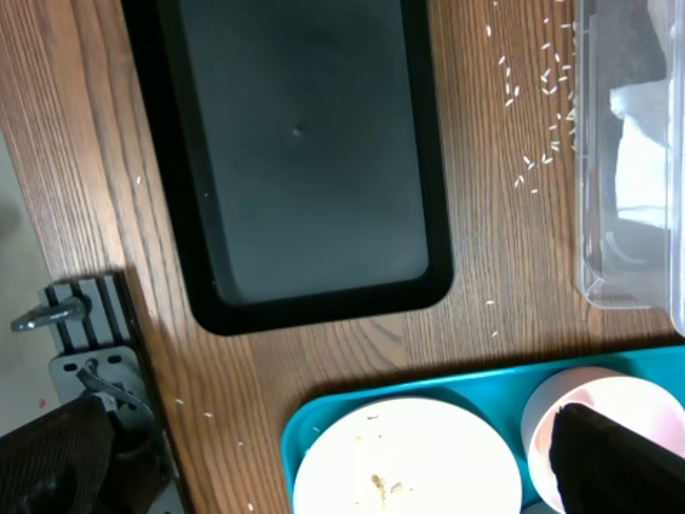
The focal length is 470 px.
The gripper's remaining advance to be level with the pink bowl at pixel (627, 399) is 0.191 metres.
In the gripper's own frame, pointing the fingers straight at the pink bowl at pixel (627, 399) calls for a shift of 0.219 metres right and 0.171 metres down.
